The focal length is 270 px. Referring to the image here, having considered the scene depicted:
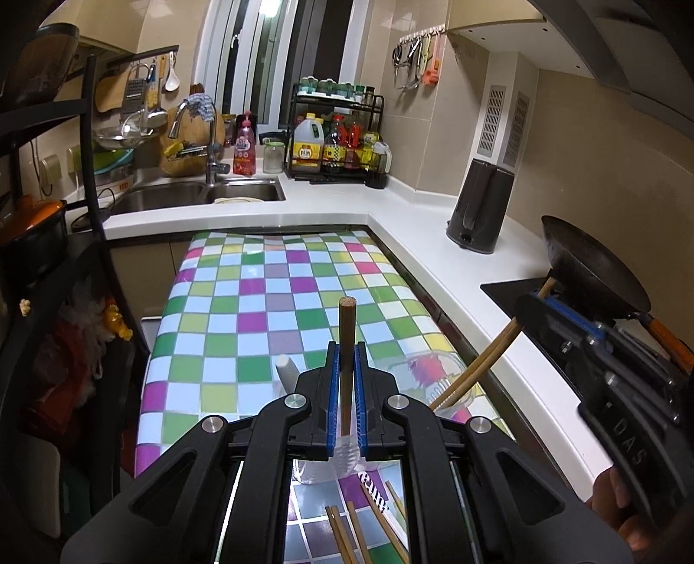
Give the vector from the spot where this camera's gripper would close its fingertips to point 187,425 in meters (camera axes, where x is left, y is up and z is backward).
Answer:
(0.196, -0.140, -0.117)

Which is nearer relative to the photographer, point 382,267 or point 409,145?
point 382,267

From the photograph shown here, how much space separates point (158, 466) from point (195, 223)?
71.3cm

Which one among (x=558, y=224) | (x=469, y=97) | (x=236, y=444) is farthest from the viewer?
(x=469, y=97)

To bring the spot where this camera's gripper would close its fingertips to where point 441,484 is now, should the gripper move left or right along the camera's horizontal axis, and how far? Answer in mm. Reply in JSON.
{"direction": "right", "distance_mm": 22}

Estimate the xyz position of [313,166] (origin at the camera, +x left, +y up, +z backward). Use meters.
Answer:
(0.141, 0.483, -1.034)

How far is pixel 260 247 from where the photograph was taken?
0.604 m

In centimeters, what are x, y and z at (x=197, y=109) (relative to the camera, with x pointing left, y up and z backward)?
(53.9, 61.7, -69.2)

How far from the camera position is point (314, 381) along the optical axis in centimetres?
9.1

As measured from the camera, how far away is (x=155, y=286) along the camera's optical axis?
26.74 inches

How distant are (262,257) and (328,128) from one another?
751 mm

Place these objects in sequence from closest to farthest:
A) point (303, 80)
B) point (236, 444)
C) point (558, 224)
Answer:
point (236, 444) < point (558, 224) < point (303, 80)

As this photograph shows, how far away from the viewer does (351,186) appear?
1.058 m

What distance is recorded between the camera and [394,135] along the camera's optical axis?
3.258 ft

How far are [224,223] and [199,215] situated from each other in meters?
0.078

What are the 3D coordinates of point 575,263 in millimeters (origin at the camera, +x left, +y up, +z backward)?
(-412, 34, -351)

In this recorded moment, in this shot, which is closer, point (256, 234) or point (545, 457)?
point (545, 457)

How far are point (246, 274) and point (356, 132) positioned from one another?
0.865m

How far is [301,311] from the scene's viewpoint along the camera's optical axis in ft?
1.522

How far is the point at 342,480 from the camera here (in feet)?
0.788

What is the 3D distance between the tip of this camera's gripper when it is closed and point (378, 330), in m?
0.325

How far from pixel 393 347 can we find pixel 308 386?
1.148ft

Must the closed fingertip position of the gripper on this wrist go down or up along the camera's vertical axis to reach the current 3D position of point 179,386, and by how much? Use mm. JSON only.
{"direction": "down", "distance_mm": 106}

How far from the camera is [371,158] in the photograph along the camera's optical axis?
1049mm

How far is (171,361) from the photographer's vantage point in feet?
1.032

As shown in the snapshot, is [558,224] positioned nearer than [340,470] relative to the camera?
No

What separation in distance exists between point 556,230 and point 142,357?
1364 millimetres
